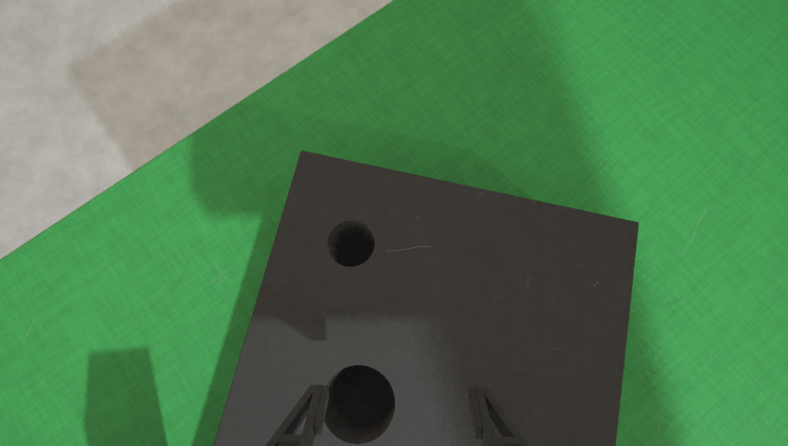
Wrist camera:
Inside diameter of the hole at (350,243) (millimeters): 20 mm
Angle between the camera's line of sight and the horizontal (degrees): 76 deg
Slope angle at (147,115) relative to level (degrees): 0 deg
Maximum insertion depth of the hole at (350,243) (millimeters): 33 mm
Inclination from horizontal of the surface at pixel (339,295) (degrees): 0 deg
